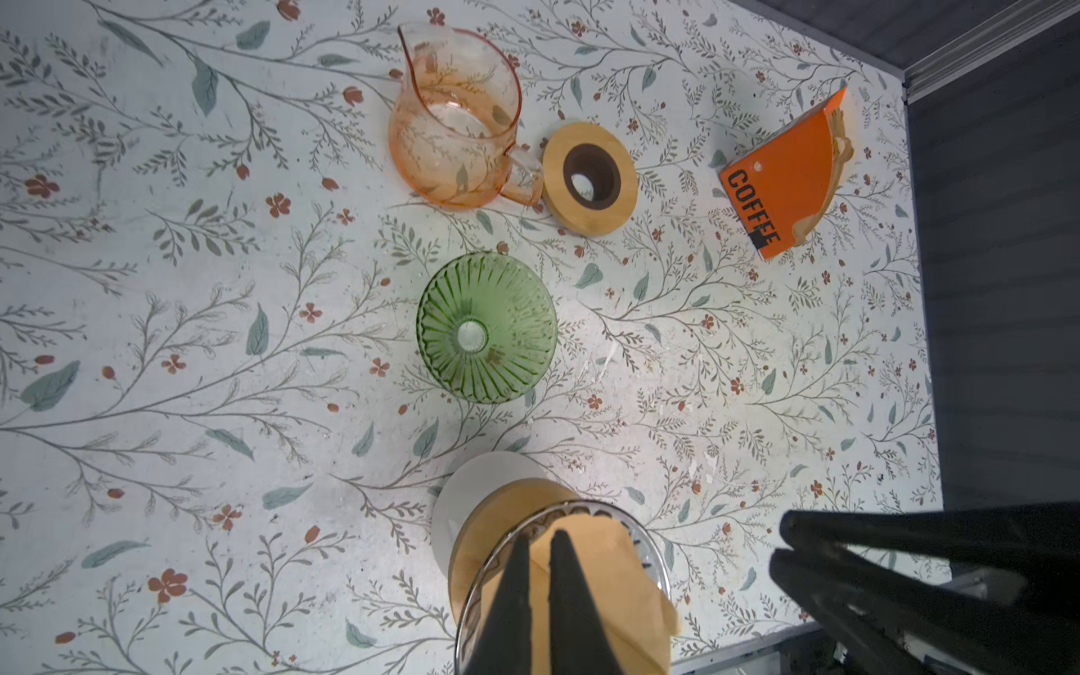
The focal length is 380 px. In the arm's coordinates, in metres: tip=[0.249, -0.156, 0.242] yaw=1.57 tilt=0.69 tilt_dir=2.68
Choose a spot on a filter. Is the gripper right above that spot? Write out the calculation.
Filter: at (602, 561)
Spot straight below the gripper: (438, 444)
Gap right in the image ~ 0.061 m
Gap up in the image ~ -0.037 m
Image right, in the arm's axes = (cos(yaw), sin(yaw)) = (cos(1.57), sin(1.57)) = (0.001, 1.000)
Image up, in the arm's axes = (-sin(yaw), cos(yaw)) = (-1.000, 0.001)
Move = gap right * image right + gap up * image up = 0.061 * (0.001, 1.000) + (-0.037) * (-1.000, 0.001) = (0.037, 0.061) m
New position = tip + move = (0.249, -0.156) + (0.037, 0.061) = (0.286, -0.095) m
Distance to move = sqrt(0.037**2 + 0.061**2) = 0.071 m
Lined up (within 0.02 m)? 0.071 >= 0.02, so no
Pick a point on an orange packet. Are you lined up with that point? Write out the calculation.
Orange packet: at (781, 175)
Spot straight below the gripper: (438, 444)
Gap right in the image ~ 0.329 m
Gap up in the image ~ 0.246 m
Image right, in the arm's axes = (cos(yaw), sin(yaw)) = (cos(1.57), sin(1.57)) = (0.001, 1.000)
Image up, in the arm's axes = (-sin(yaw), cos(yaw)) = (-1.000, 0.001)
Move = gap right * image right + gap up * image up = 0.329 * (0.001, 1.000) + 0.246 * (-1.000, 0.001) = (-0.246, 0.329) m
New position = tip + move = (0.249, -0.156) + (-0.246, 0.329) = (0.003, 0.173) m
Distance to move = sqrt((-0.246)**2 + 0.329**2) = 0.411 m
Lined up (within 0.02 m)? 0.411 >= 0.02, so no
